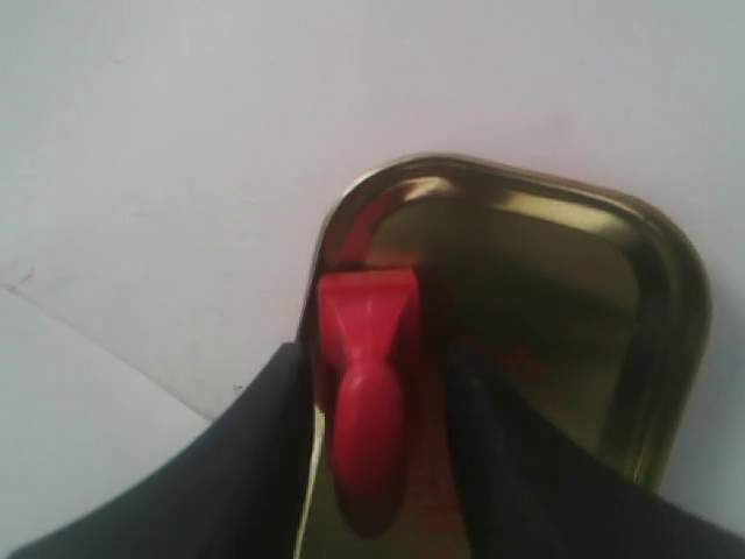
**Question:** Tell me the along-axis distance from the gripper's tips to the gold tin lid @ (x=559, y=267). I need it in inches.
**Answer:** 0.7 in.

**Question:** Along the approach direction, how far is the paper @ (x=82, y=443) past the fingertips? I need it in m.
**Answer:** 0.023 m in the pointing direction.

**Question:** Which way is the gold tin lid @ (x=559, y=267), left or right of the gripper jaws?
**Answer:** Easy: right.

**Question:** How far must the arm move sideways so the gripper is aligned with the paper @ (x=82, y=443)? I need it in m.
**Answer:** Probably 0.076 m to the left.

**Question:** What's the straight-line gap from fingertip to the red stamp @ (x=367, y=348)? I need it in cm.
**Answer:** 2.6 cm away.

